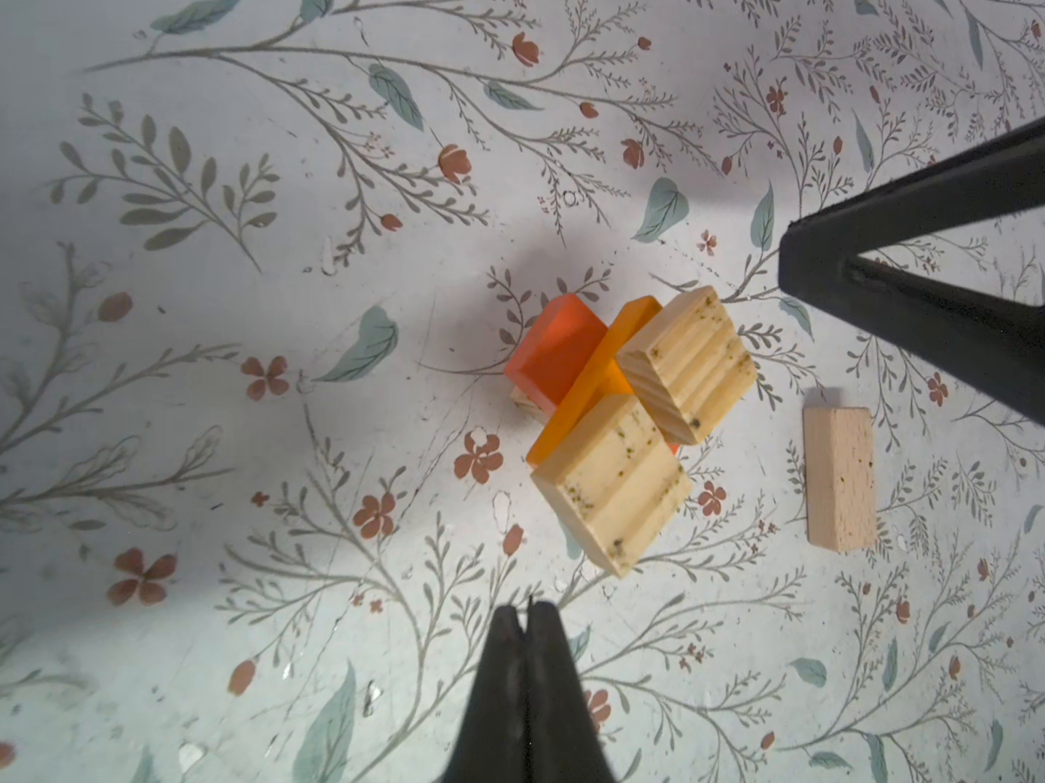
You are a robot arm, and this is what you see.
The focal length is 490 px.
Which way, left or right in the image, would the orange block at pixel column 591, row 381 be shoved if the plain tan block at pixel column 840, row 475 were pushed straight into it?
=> left
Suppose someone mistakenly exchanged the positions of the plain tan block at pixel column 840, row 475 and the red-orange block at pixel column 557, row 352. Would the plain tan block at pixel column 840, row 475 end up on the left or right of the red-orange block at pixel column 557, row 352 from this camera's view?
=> left
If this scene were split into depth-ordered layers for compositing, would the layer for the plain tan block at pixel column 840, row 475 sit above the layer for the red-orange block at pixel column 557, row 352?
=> no
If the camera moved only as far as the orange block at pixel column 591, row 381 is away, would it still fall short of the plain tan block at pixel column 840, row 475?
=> yes
